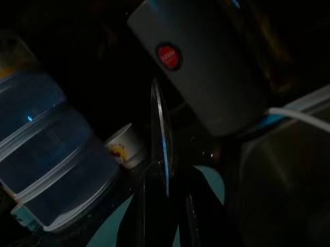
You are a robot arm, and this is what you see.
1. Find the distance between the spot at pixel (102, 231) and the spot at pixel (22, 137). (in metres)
Roughly 0.256 metres in a straight line.
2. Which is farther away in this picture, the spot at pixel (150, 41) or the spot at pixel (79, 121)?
the spot at pixel (79, 121)
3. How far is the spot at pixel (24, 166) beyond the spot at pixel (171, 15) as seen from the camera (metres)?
Approximately 0.125 metres.
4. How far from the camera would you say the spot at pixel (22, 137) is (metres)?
It's roughly 0.509 metres from the lens.
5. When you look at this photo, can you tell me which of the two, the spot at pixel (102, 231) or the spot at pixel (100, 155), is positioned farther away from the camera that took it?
I'd go with the spot at pixel (100, 155).
